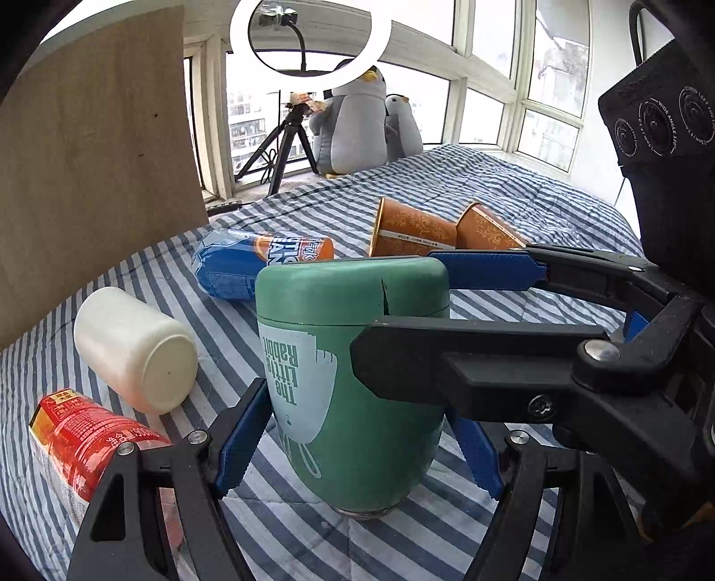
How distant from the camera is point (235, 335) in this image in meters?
0.219

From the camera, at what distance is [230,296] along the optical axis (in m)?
0.231

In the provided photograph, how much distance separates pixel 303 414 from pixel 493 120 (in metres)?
1.700

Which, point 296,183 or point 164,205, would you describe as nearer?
point 164,205

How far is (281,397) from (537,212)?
613mm

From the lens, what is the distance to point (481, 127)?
1.101 m

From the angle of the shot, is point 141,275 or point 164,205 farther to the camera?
point 164,205

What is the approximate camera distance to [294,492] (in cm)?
13.4

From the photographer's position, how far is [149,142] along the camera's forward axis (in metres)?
0.257

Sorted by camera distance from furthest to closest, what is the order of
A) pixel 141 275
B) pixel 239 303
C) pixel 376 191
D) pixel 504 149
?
pixel 504 149, pixel 376 191, pixel 141 275, pixel 239 303

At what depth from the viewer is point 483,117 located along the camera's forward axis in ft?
3.482

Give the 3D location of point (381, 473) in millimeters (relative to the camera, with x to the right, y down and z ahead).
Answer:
(8, 58, 82)

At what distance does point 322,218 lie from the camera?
1.253 ft

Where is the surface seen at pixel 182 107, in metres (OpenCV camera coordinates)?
(-0.262, -0.294, 0.266)

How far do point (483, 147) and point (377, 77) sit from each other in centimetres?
100.1

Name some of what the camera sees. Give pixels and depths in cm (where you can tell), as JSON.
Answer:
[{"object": "white bottle", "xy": [134, 348], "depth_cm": 12.3}, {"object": "red-labelled bottle", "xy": [85, 438]}, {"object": "green cup", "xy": [365, 447], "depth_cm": 7.9}]

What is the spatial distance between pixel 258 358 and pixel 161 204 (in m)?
0.316

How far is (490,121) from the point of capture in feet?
3.727
